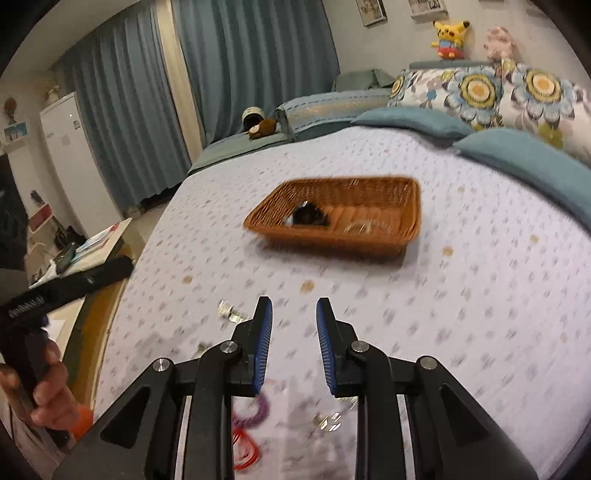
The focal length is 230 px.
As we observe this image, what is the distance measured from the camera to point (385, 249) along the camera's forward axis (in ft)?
0.966

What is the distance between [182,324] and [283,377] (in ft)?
0.568

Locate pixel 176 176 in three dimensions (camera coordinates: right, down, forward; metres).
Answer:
(-1.262, -0.744, 2.124)

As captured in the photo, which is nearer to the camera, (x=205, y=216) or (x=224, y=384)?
(x=224, y=384)

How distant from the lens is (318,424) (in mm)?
160

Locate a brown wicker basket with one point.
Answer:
(410, 207)

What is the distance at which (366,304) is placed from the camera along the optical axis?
265mm

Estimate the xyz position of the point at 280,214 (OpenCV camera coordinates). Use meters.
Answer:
(-0.028, -0.064, 0.460)

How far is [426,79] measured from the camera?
73.3 centimetres

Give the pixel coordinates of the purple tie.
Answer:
(259, 410)

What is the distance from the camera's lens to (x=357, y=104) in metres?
1.085

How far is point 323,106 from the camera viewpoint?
1.071 m

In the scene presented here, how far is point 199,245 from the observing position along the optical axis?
458mm

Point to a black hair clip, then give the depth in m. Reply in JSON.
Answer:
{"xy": [308, 216], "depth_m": 0.378}

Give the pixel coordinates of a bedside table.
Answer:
[96, 240]

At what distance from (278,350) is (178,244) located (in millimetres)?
367

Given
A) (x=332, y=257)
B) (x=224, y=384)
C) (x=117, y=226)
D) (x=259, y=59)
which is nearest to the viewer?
(x=224, y=384)

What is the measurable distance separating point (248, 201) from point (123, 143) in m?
2.233

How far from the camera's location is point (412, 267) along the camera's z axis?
29.0 cm

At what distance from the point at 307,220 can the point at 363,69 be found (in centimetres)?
203.4

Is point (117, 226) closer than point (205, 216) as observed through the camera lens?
No

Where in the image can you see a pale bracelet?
(364, 227)
